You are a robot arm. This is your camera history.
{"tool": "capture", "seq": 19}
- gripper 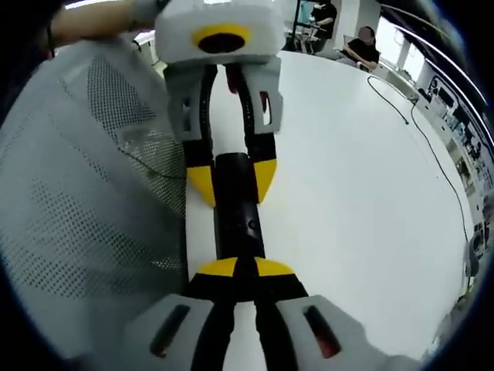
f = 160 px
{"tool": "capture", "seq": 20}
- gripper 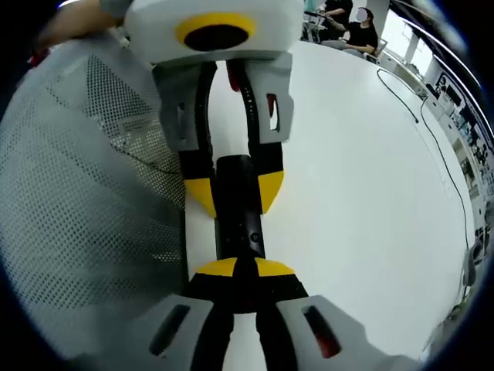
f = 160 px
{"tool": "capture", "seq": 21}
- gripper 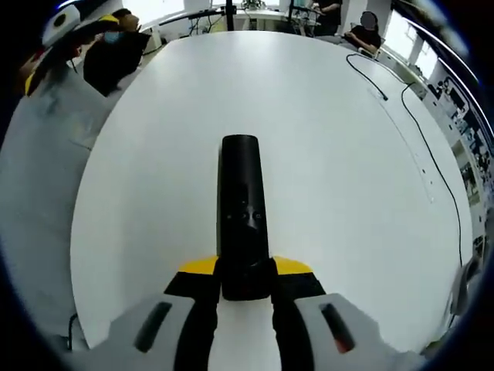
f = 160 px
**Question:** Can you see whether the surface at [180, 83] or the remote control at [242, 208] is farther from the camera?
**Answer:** the surface at [180, 83]

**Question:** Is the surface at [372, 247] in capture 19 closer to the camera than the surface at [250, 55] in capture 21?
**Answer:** yes

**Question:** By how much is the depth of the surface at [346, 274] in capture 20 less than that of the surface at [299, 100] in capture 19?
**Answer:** 14.8 centimeters

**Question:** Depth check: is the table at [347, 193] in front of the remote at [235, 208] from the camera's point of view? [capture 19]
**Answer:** no

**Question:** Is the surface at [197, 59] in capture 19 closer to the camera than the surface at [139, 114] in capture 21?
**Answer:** yes

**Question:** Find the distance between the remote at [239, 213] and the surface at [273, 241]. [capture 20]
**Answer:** 4.3 centimeters

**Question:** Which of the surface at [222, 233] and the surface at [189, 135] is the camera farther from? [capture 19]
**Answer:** the surface at [222, 233]

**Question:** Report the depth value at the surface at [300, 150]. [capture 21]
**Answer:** 17.0 centimeters

